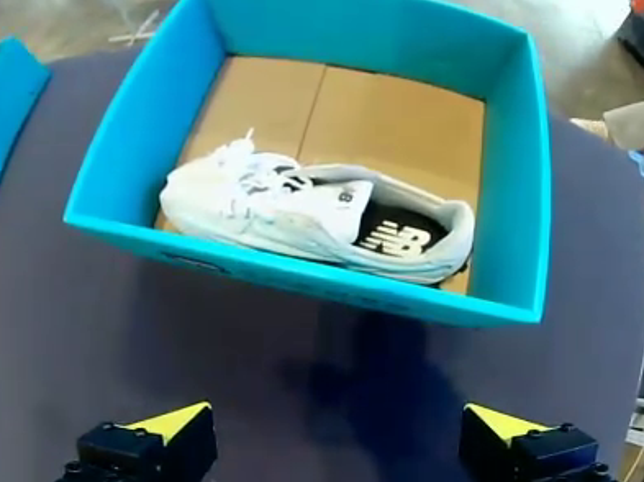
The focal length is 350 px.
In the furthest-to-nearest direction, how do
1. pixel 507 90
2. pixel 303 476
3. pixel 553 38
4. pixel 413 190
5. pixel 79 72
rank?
pixel 553 38
pixel 79 72
pixel 507 90
pixel 303 476
pixel 413 190

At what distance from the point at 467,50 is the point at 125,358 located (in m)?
0.519

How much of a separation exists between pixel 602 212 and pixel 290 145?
424 millimetres

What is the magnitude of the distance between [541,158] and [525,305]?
0.118 meters

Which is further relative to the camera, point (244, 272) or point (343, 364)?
point (343, 364)

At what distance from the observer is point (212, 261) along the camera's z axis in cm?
24.7

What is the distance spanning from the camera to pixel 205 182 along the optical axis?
29.9cm

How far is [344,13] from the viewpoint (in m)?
0.324

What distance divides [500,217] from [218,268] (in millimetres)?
260

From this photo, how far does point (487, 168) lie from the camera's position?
353mm

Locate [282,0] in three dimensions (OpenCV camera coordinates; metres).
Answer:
(-0.047, -0.273, 0.319)

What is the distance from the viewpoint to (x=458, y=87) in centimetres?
39.1

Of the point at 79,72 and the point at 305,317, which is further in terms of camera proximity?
the point at 79,72

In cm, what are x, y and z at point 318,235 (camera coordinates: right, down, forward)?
(-0.2, -0.4, 24.5)

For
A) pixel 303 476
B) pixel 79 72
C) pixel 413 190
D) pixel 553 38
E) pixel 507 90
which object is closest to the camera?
pixel 413 190

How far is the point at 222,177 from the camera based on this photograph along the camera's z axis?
0.294 meters

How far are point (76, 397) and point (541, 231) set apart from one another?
1.706ft

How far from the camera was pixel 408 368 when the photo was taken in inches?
12.68

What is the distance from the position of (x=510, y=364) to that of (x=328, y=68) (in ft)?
1.376

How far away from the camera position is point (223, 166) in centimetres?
29.6

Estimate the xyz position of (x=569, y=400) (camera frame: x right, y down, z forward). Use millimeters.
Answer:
(296, 181, 301)

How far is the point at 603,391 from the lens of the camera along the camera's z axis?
300mm

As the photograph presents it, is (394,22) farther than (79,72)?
No
